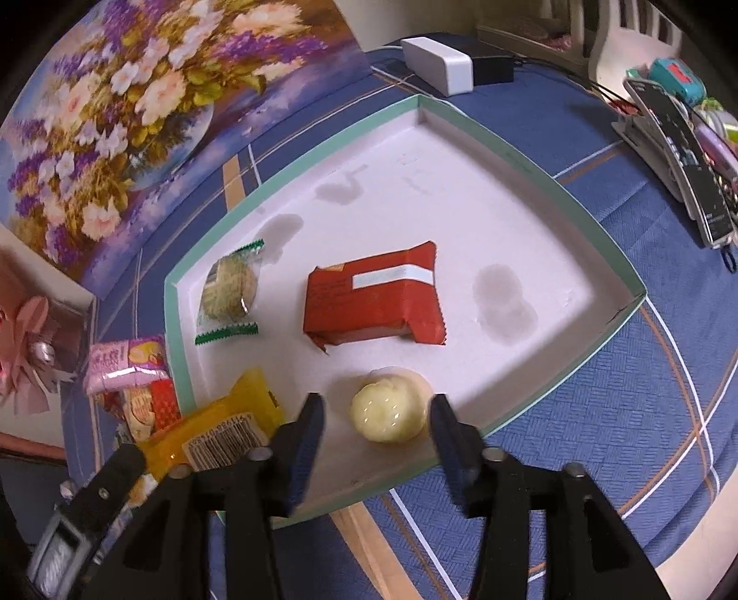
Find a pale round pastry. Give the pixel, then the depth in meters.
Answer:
(387,411), 0.123 meters

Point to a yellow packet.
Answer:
(217, 434)

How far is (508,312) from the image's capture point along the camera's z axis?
144 mm

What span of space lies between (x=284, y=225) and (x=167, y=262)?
18.9cm

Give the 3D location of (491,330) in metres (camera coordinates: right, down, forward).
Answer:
(0.064, 0.003, 0.145)

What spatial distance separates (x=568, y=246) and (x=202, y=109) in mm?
399

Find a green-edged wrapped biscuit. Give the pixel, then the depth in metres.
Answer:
[228, 295], 0.181 metres

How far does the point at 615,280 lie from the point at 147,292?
1.490ft

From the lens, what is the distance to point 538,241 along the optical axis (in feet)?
0.48

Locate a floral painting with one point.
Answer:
(115, 116)

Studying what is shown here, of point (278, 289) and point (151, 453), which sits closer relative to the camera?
point (151, 453)

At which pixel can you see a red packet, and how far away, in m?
(374,299), 0.141 m

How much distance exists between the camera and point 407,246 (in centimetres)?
17.3

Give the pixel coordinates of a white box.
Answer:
[437, 65]

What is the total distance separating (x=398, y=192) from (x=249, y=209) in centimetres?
12.3

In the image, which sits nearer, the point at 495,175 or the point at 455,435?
the point at 455,435

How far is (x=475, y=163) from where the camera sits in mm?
175

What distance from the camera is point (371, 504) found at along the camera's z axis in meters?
0.14

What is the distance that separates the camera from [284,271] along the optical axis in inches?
7.81

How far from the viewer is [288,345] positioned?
180mm

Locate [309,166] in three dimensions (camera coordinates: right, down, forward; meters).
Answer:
(-0.053, -0.129, 0.201)

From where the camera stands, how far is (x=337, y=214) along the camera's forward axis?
0.20 metres
